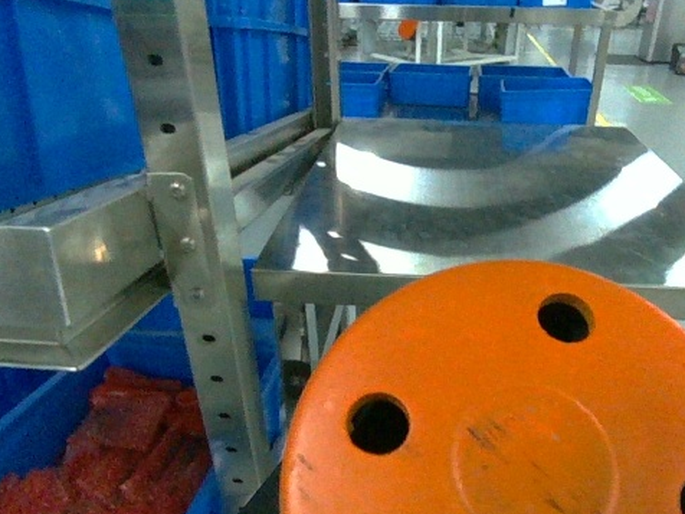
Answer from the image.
- more distant: the orange cap seen at (531,471) or the spot at (305,71): The spot at (305,71)
- the spot at (566,490) camera depth: 6.6 centimetres
- the spot at (485,177) distance from viewpoint: 82.9 centimetres
- the spot at (131,221) observed depth: 45.6 centimetres
- depth of the spot at (511,161): 88.9 centimetres
- more remote of the spot at (74,7) and the spot at (167,59): The spot at (74,7)
